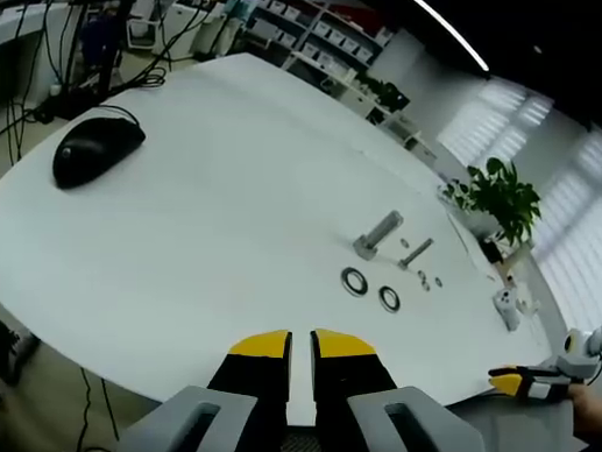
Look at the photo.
**What's the depth of point (179, 118) in this frame? I need it in cm. No need to be exact. Return JSON.**
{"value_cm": 29}

**Say the depth of point (299, 397). I need it in cm. No need to be exact. Return JSON.**
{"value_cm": 14}

**Checking: how far is point (104, 175) from my camera right now? I need it in cm. No need to be exact. Return JSON.**
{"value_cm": 17}

**Depth-wise, which is further back, point (354, 23) or point (422, 199)? Return JSON.**
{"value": "point (354, 23)"}

**From the camera, how far is point (158, 47)? I need it in cm. No need to be exact. Return JSON.**
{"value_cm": 218}

